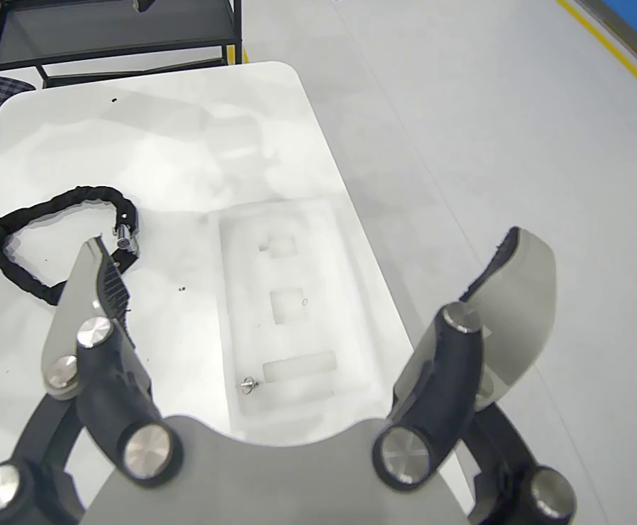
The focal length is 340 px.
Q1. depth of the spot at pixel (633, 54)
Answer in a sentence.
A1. In this image, the depth of the spot at pixel (633, 54) is roughly 1.93 m.

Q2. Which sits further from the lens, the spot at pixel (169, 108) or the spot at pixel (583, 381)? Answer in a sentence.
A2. Measured from the camera, the farther of the spot at pixel (583, 381) and the spot at pixel (169, 108) is the spot at pixel (583, 381).

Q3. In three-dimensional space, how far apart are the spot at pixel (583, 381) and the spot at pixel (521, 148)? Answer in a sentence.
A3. Taking depth into account, the spot at pixel (583, 381) and the spot at pixel (521, 148) are 0.98 m apart.

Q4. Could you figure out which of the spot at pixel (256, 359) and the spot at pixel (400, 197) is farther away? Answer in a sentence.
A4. Out of the spot at pixel (256, 359) and the spot at pixel (400, 197), the one further from the camera is the spot at pixel (400, 197).

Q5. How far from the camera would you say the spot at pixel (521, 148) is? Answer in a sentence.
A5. The spot at pixel (521, 148) has a depth from the camera of 1.54 m.

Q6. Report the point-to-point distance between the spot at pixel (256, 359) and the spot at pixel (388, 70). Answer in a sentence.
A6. The distance of the spot at pixel (256, 359) from the spot at pixel (388, 70) is about 1.61 m.

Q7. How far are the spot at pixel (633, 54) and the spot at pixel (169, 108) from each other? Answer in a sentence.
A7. The estimated distance from the spot at pixel (169, 108) to the spot at pixel (633, 54) is 2.79 m.

